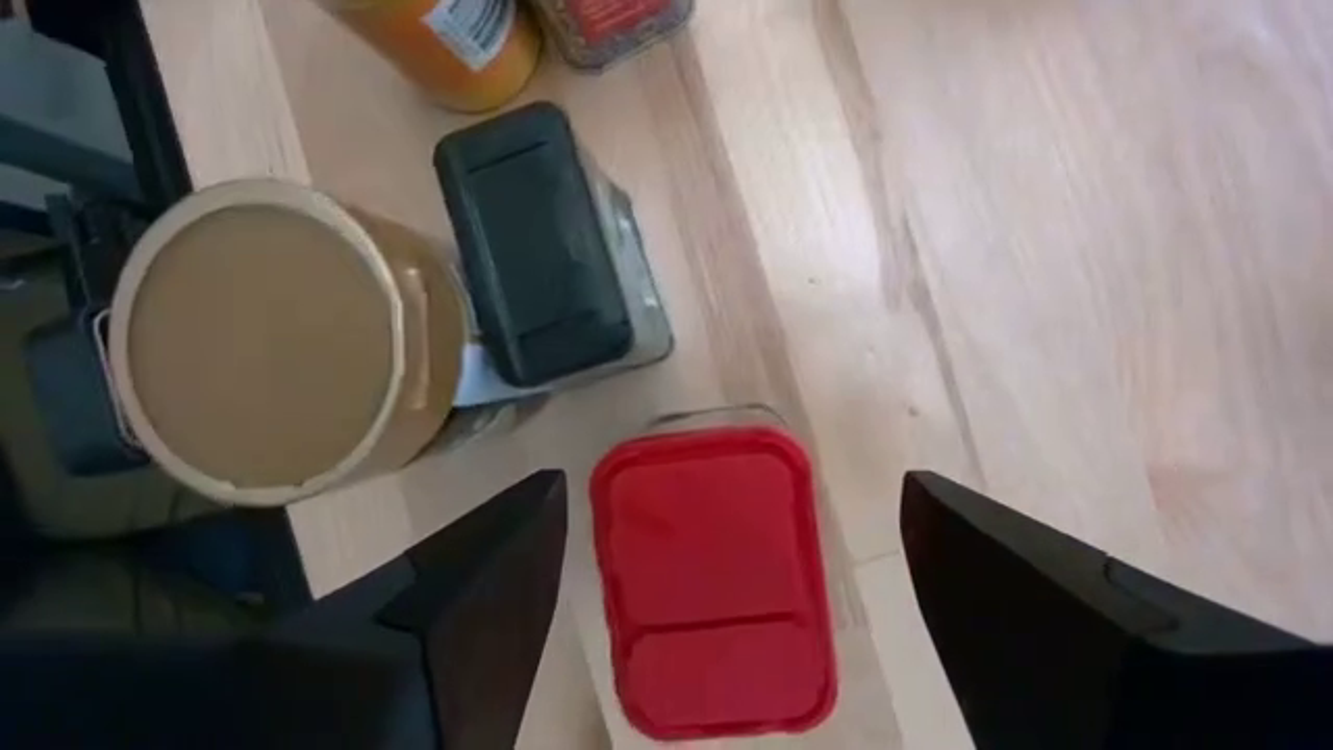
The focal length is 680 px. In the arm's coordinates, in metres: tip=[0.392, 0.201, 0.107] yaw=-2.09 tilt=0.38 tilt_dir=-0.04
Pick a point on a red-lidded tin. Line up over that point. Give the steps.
Red-lidded tin: at (705, 530)
Going straight down, the gripper lands at: (750, 465)
Gap right in the picture ≈ -0.008 m
Gap up in the picture ≈ -0.014 m
Picture right, in the arm's axes = (cos(yaw), sin(yaw)) = (cos(-2.09), sin(-2.09)) = (-0.496, -0.868)
Picture up, in the arm's axes = (-sin(yaw), cos(yaw)) = (0.868, -0.496)
Move = gap right · picture right + gap up · picture up = -0.008 · (-0.496, -0.868) + (-0.014) · (0.868, -0.496) = (-0.008, 0.014) m
Target = tip + move = (0.392, 0.201) + (-0.008, 0.014) = (0.384, 0.215) m
Length of the move = √((-0.008)² + 0.014²) = 0.016 m
Lined up to begin with (within 0.02 m)? 0.016 < 0.02, so yes
